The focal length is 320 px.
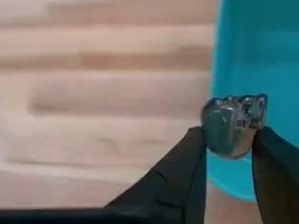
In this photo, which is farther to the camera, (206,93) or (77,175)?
(77,175)

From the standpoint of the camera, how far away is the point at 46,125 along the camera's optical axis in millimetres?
331

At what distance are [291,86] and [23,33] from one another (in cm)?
27.1

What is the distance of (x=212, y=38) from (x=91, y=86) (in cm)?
12.4

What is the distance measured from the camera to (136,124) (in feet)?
0.991

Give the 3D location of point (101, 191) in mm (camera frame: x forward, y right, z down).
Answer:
(307, -42, 71)

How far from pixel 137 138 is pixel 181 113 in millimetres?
46

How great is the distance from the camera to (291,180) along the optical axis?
2.62 inches

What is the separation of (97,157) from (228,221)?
0.130 meters

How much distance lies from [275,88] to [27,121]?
0.238 metres

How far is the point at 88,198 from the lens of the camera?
31.0 cm

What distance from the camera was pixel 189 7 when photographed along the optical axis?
296 millimetres

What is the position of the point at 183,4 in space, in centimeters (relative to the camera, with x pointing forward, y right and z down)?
(29.9, 3.2, -10.2)

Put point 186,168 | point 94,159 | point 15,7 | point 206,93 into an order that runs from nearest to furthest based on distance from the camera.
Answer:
point 186,168
point 206,93
point 94,159
point 15,7

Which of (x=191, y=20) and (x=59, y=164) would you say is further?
(x=59, y=164)

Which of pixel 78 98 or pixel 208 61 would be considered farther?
pixel 78 98

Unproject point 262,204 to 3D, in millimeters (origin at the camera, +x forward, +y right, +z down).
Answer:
(90, 32, 26)

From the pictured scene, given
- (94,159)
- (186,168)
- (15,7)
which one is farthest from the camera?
(15,7)

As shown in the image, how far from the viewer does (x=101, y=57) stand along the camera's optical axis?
32.0 centimetres

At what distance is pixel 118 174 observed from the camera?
0.303 meters

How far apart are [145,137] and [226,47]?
0.109 metres

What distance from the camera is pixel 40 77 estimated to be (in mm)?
339

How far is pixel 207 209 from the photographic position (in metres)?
0.275
